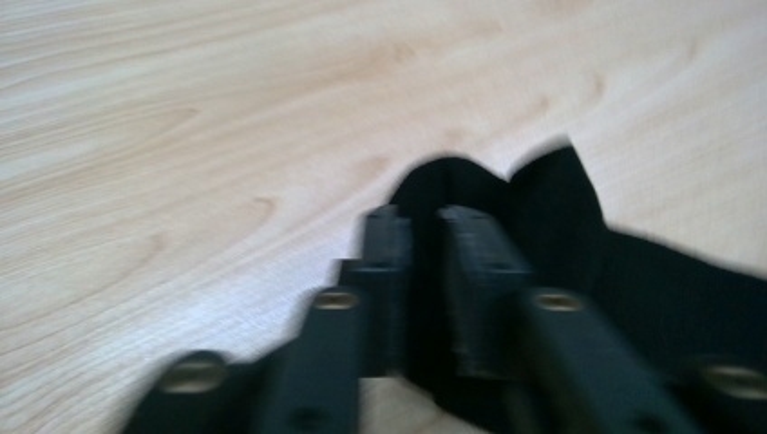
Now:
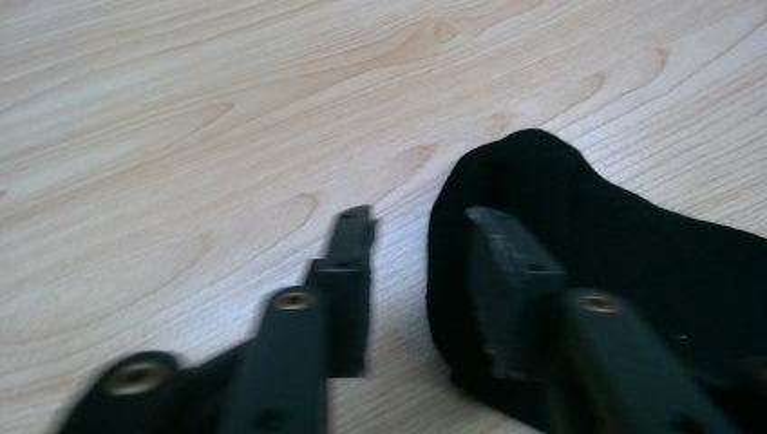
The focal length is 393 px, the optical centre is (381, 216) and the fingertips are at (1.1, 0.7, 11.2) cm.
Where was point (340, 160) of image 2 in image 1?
[298, 167]
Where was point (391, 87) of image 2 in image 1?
[351, 102]
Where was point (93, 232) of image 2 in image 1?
[39, 230]
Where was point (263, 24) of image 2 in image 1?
[232, 38]
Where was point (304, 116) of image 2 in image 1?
[266, 125]
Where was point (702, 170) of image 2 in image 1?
[632, 191]
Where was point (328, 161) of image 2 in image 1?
[286, 169]
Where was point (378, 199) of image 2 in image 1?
[333, 206]
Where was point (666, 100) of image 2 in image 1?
[602, 127]
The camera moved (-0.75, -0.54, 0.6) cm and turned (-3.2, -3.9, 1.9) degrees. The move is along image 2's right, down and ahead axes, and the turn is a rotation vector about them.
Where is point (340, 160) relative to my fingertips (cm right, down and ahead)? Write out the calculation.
In image 1: (298, 167)
Lens distortion: small
Without the rotation = (298, 167) rotated by (3.2, 3.9, -1.9) degrees = (323, 148)
Disparity in x = 323 − 340 = -17 px
Pixels from centre = 323 − 381 = -58 px
Depth = (focal length × move right − pixels from centre × move ahead) / disparity = (393 × (-0.75) − (-58) × 0.6) / (-17) = (-294.75 − (-34.8)) / (-17) = -259.95 / (-17) = 15.3 cm
Right of the camera = (x − centre x) × depth / focal length = (340 − 381) × 15.3 / 393 = -1.6 cm
Down from the camera = (y − centre y) × depth / focal length = (160 − 216) × 15.3 / 393 = -2.2 cm
From the fingertips = (right, down, depth) − fingertips = (-1.6, -2.2, 15.3) − (1.1, 0.7, 11.2) = (-2.7, -2.9, 4.1) cm
Between the fingers? no
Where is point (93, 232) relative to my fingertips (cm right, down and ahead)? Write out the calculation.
In image 1: (39, 230)
Lens distortion: small
Without the rotation = (39, 230) rotated by (3.2, 3.9, -1.9) degrees = (84, 218)
Disparity in y = 218 − 232 = -14 px
Pixels from centre = 218 − 216 = 2 px
Depth = (focal length × move down − pixels from centre × move ahead) / disparity = (393 × (-0.54) − 2 × 0.6) / (-14) = (-212.22 − 1.2) / (-14) = -213.42 / (-14) = 15.2 cm
Right of the camera ≈ -11.3 cm
Down from the camera ≈ 0.6 cm
From the fingertips = (right, down, depth) − fingertips = (-11.3, 0.6, 15.2) − (1.1, 0.7, 11.2) = (-12.4, -0.1, 4.0) cm
Between the fingers? no
